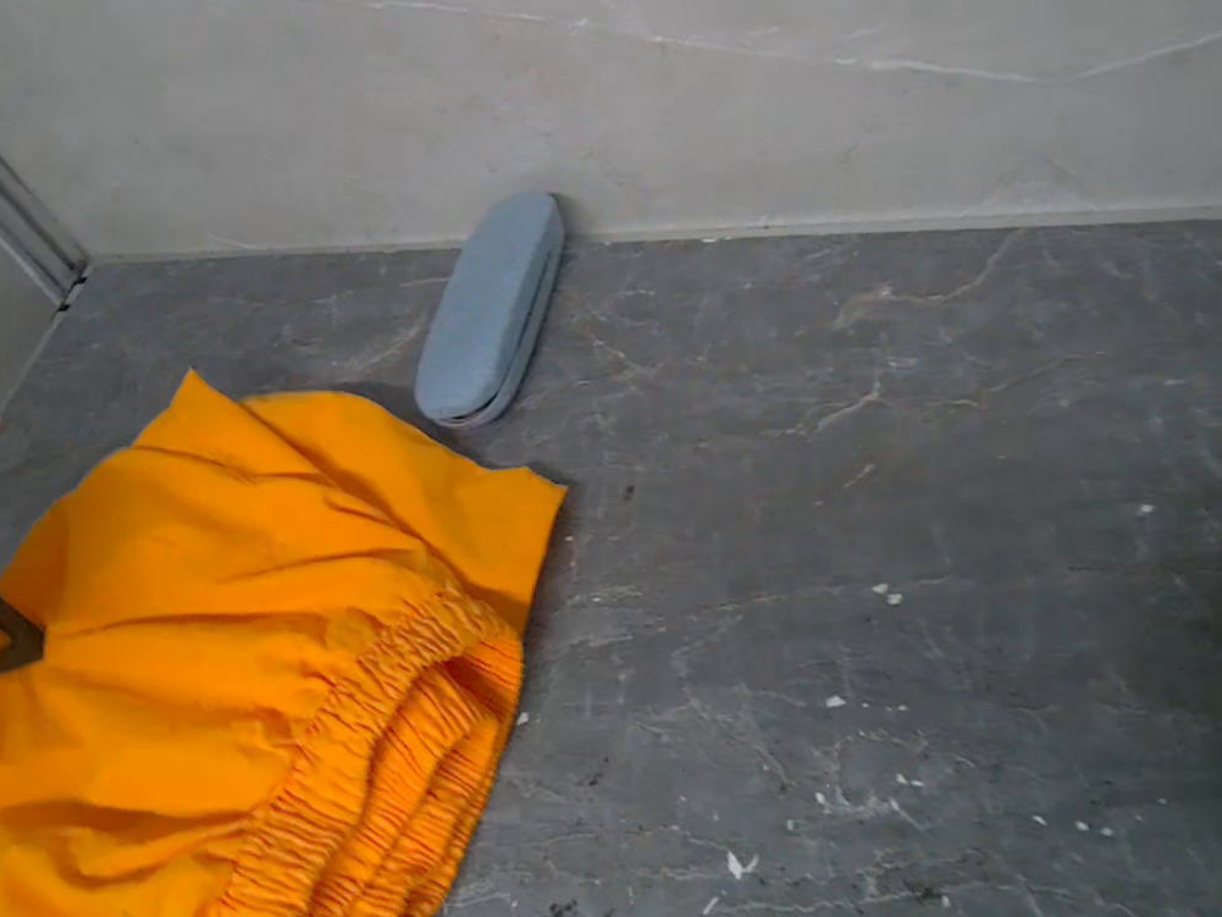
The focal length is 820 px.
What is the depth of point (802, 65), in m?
0.421
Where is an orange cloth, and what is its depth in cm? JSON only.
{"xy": [195, 806], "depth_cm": 36.7}
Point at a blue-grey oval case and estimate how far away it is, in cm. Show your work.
Location: (496, 297)
Edge pixels: (444, 292), (541, 324)
Apparent size = sqrt((541 - 444)^2 + (324 - 292)^2) = 102 px
Actual size ≈ 6.3 cm
Distance = focal length * actual size / apparent size = 820 * 6.3 / 102 = 50.6 cm
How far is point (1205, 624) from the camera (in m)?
0.317
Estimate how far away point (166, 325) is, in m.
0.613
